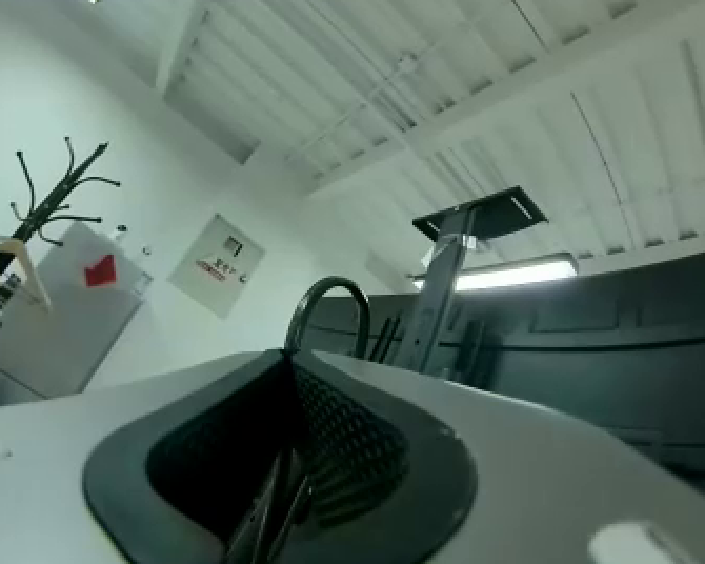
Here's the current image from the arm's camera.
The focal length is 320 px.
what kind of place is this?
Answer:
indoor room, white walls, beamed ceiling
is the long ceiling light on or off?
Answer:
on
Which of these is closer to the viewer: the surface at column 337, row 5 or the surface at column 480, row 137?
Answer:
the surface at column 337, row 5
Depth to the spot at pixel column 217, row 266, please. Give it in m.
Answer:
approximately 2.05 m
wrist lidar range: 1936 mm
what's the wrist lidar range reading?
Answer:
The wrist lidar reads 1936 mm.
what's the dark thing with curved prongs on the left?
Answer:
It's a coat rack with curved hooks.
